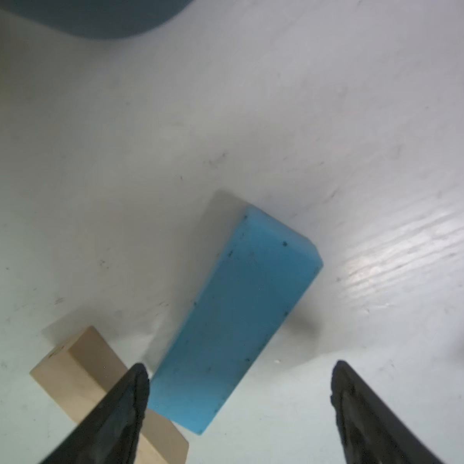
You point straight at the blue block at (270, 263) after moving 0.9 cm to the right and 4.3 cm up.
